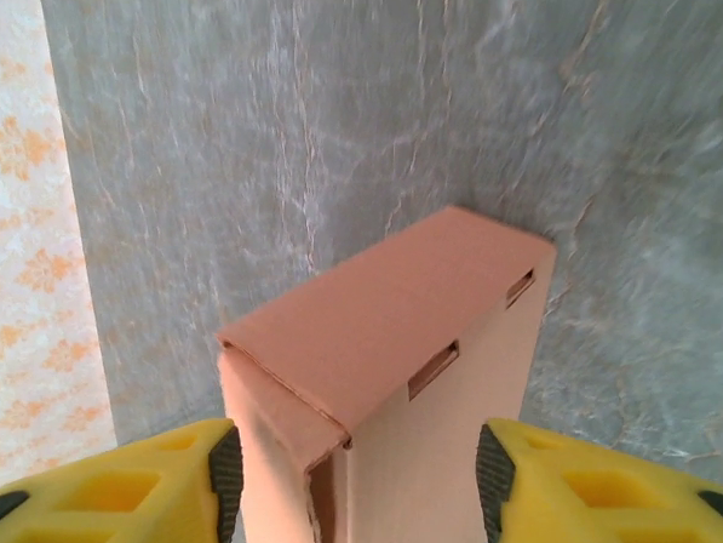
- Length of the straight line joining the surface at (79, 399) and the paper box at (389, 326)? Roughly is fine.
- Around 0.68 m
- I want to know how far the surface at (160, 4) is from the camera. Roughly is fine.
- Around 0.25 m
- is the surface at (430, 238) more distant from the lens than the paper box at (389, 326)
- Yes
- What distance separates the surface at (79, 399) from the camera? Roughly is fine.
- Around 0.65 m
